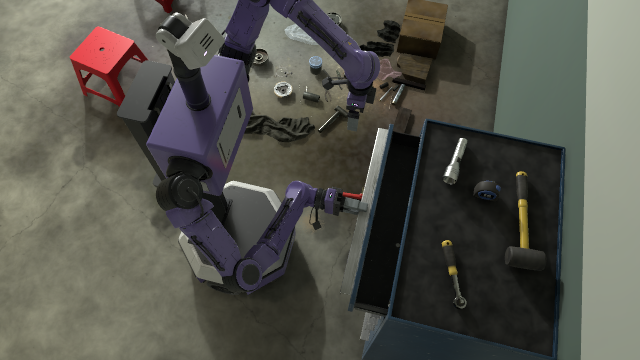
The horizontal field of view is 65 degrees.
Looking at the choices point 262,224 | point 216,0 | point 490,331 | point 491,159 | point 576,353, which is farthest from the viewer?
point 216,0

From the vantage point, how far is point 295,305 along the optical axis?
2.37m

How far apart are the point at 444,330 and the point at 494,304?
0.552 ft

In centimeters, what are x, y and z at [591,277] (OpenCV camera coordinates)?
(68.1, 24.4, 126.2)

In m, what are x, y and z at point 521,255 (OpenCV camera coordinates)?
(0.570, 0.214, 1.423)

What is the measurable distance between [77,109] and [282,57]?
1.21 m

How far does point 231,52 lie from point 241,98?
0.471 ft

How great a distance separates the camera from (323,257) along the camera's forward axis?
8.118 feet

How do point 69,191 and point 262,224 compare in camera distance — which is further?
point 69,191

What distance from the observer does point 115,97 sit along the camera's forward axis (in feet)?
9.03

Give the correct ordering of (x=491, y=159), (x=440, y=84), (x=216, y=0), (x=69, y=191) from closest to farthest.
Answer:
(x=491, y=159) → (x=69, y=191) → (x=440, y=84) → (x=216, y=0)

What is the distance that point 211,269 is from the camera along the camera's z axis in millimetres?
2196

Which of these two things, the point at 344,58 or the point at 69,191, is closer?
the point at 344,58

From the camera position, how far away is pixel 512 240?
1.50 meters

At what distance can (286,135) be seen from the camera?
2.77 metres

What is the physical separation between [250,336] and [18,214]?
1.36 meters

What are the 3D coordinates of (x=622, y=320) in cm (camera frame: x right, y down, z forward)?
(64.8, 30.1, 107.8)

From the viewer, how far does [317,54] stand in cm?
303.8

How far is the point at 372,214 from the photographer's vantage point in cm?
157.2

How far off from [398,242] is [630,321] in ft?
2.32

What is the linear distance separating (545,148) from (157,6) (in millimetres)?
2567

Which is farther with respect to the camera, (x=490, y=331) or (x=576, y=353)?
(x=490, y=331)

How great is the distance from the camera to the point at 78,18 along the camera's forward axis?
10.368 ft
